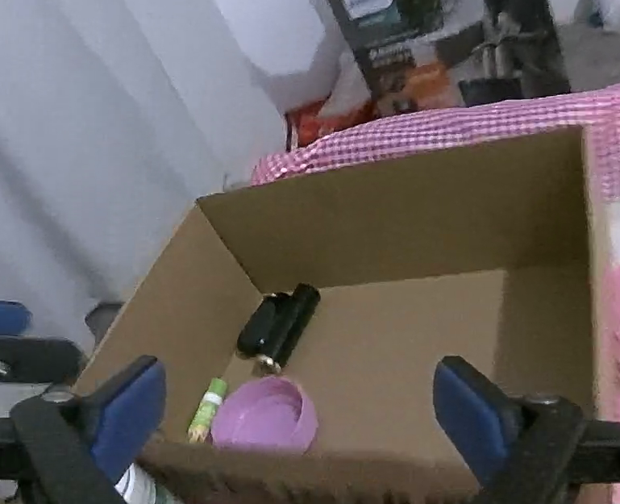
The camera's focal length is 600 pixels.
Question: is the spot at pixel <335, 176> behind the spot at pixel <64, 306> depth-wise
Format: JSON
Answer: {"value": false}

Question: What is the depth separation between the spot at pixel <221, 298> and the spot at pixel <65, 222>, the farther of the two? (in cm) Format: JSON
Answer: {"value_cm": 82.5}

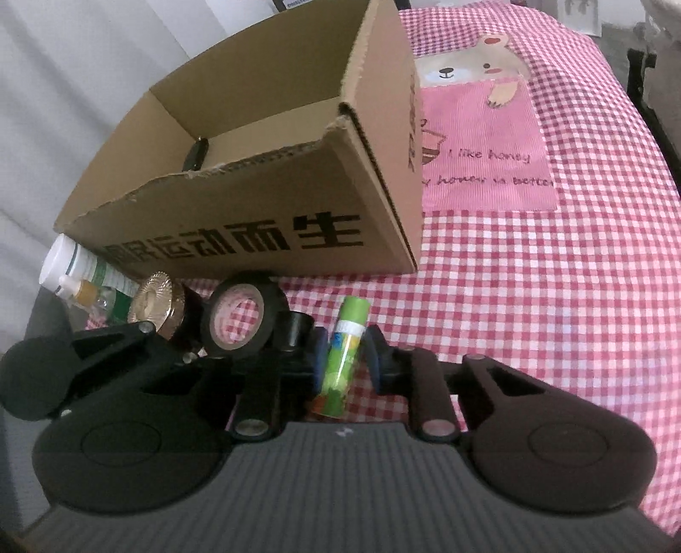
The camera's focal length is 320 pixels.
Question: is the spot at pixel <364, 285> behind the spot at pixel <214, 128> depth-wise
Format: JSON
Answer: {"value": false}

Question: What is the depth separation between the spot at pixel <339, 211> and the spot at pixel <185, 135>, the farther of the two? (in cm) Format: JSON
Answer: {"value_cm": 23.0}

